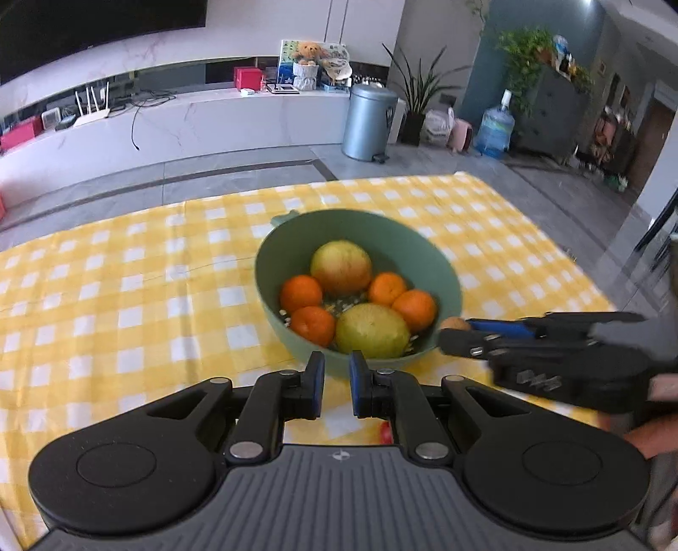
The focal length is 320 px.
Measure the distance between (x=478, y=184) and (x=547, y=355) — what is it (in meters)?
0.679

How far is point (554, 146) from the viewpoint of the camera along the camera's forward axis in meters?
2.560

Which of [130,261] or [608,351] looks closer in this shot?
[608,351]

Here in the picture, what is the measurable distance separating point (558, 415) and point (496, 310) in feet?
1.209

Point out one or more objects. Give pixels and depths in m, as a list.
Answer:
- yellow checked tablecloth (127, 296): 0.317 m

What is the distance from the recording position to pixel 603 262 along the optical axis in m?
1.490

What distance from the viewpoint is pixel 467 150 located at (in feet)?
7.235

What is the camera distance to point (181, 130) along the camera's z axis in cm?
129.3

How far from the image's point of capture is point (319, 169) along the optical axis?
1493 mm

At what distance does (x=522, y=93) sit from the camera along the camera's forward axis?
6.609 feet

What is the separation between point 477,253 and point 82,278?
59.6 centimetres

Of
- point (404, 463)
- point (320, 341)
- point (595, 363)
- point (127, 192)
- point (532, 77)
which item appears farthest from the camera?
point (532, 77)

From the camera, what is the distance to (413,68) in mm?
1787

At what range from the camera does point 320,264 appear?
0.335m

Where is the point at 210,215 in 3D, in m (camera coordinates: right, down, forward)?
(-0.196, -0.103, 0.443)

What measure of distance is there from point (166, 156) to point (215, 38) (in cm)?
70.1

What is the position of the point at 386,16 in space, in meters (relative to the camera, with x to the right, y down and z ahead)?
(0.288, -1.680, 1.443)

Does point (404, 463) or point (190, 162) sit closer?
point (404, 463)
